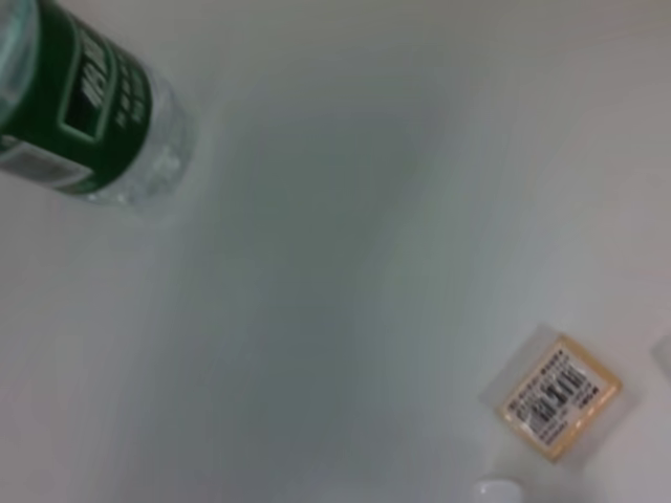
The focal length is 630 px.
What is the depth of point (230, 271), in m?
0.25
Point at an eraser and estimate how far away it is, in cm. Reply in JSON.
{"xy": [555, 396], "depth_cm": 19.0}
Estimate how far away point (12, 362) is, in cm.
27.3
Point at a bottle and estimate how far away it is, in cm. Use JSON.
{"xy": [85, 116], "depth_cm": 20.7}
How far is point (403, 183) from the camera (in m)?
0.23
